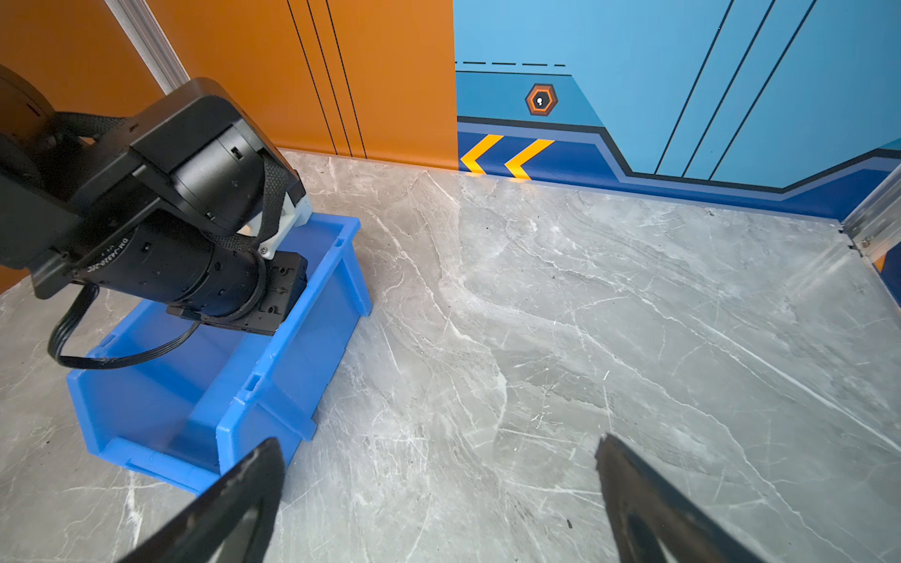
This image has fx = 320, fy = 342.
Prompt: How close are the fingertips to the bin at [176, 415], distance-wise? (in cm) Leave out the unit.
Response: 34.5

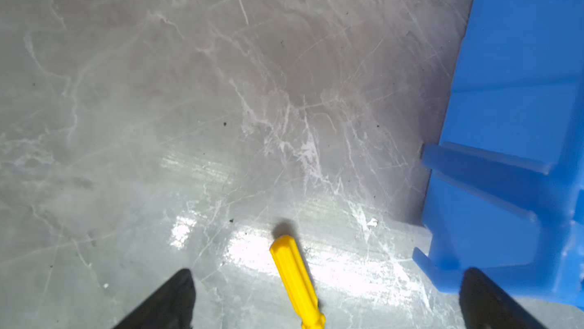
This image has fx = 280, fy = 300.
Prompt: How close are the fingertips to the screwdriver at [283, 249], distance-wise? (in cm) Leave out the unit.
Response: 9.7

